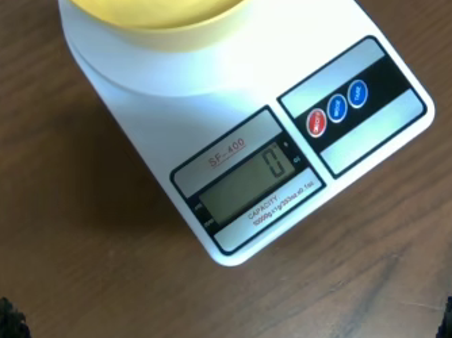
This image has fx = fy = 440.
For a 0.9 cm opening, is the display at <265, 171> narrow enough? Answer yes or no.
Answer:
no
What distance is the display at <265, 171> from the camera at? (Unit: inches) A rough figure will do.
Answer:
roughly 9 in
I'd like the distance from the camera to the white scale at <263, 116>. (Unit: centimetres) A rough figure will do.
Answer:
roughly 24 cm
